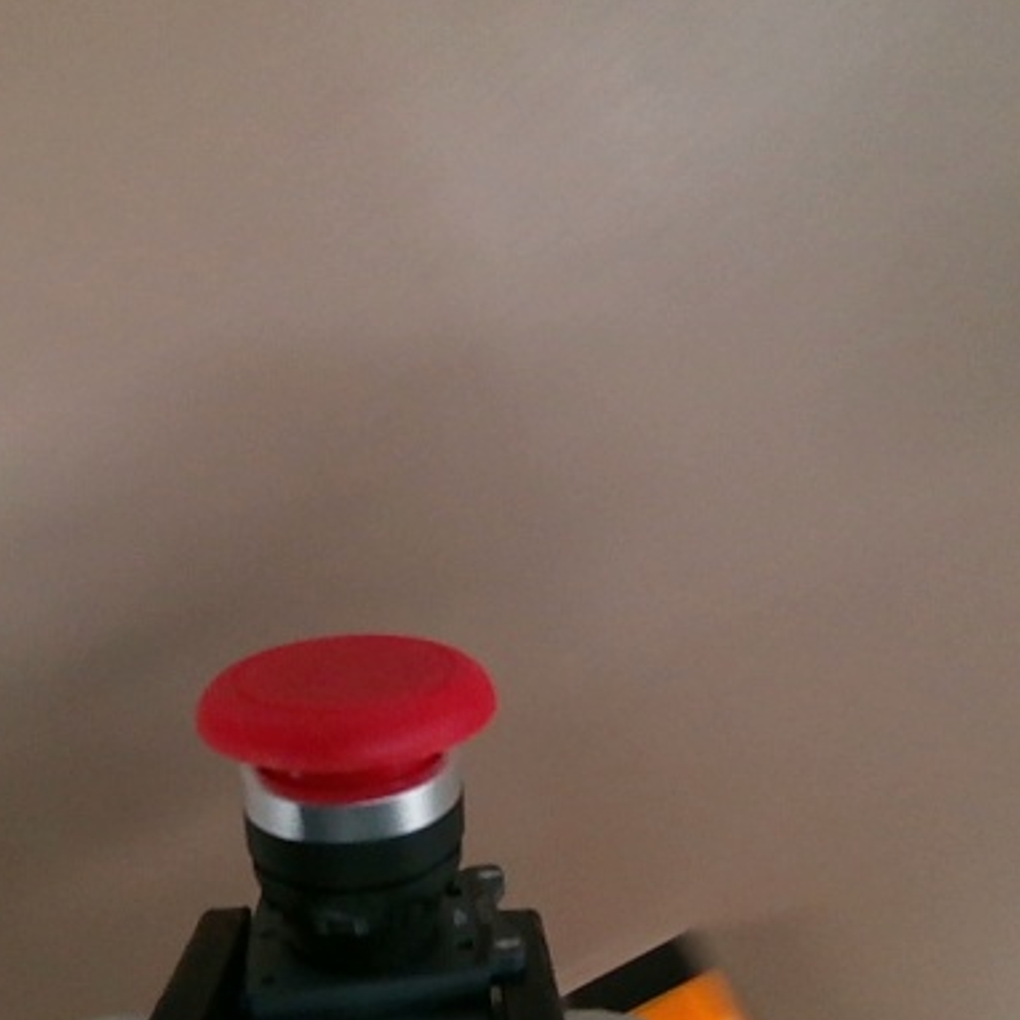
**Question:** Please check if the red-capped button's width goes beyond 0.6 inches.
[A] No
[B] Yes
**Answer:** [B] Yes

**Question:** I'd like the distance from the camera to the red-capped button.
[A] 3 inches
[B] 5 inches
[C] 2 inches
[D] 8 inches
**Answer:** [B] 5 inches

